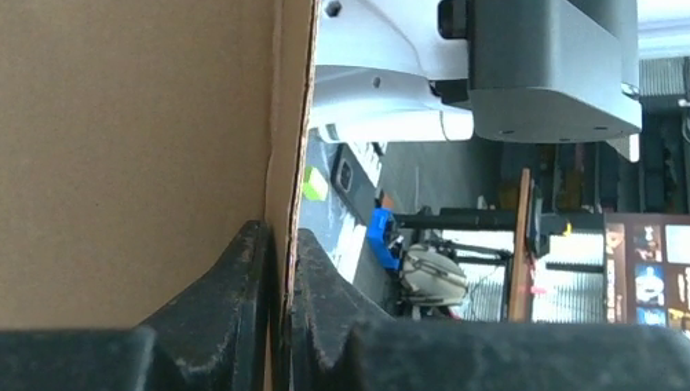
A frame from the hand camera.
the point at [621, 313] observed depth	3.66 m
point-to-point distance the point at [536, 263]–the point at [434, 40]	3.26 m
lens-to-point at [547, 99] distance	0.20 m
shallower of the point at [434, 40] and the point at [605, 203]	the point at [434, 40]
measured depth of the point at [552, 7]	0.18 m
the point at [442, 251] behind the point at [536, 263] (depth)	0.68 m
